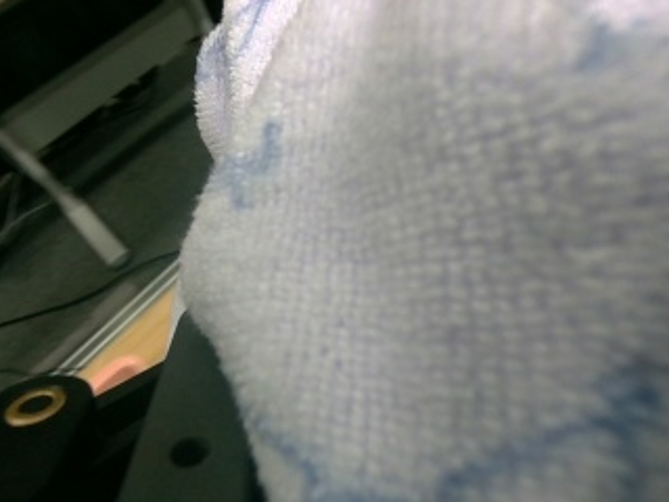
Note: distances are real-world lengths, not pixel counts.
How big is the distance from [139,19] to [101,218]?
655 mm

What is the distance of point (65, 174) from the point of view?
5.618ft

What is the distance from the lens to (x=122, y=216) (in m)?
1.505

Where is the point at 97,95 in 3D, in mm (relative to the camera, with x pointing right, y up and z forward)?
(-755, 495, 1428)

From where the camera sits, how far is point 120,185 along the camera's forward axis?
1603mm

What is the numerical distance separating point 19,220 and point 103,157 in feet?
1.214

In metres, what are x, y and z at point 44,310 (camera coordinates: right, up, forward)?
(-0.860, -0.177, 1.330)

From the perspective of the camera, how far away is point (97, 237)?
1.429 m

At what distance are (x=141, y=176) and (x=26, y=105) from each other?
404mm

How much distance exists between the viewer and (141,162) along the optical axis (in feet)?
5.446

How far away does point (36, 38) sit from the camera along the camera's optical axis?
1263 millimetres

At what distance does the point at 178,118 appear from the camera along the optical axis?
1.773m

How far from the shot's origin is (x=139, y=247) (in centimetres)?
139.8

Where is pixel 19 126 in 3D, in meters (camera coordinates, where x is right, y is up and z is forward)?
(-0.919, 0.363, 1.307)

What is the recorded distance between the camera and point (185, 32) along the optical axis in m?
1.541
